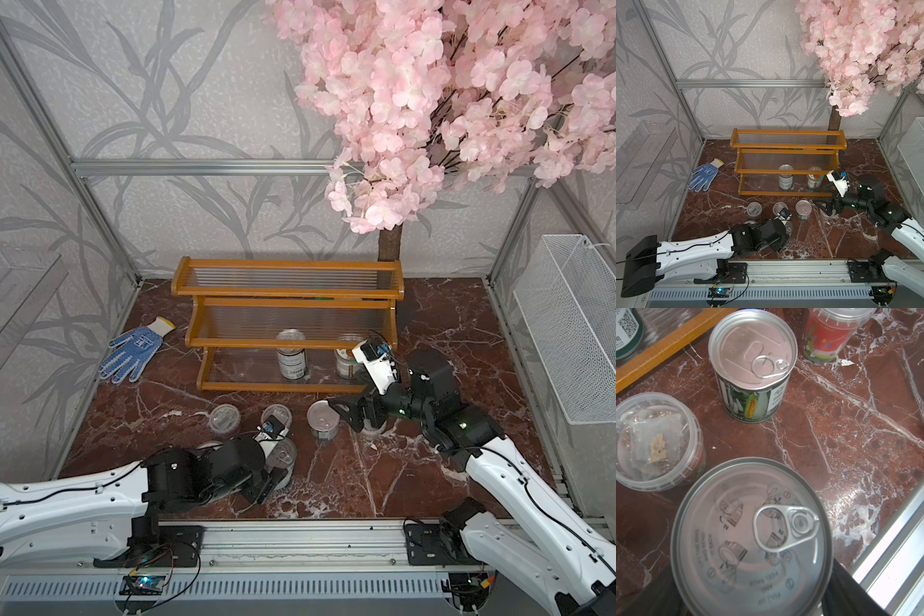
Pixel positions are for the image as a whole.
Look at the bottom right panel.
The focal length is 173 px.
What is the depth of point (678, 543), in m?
0.078
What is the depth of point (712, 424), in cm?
19.7
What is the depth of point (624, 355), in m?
0.191
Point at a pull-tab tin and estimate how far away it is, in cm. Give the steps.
Position in the image: (751, 540)
Opposite edges: (671, 536), (830, 536)
Size in pixels = 830 - 671 = 159 px
Physical size ≈ 7.5 cm
Depth = focal length × physical size / size in pixels = 173 × 7.5 / 159 = 8.2 cm
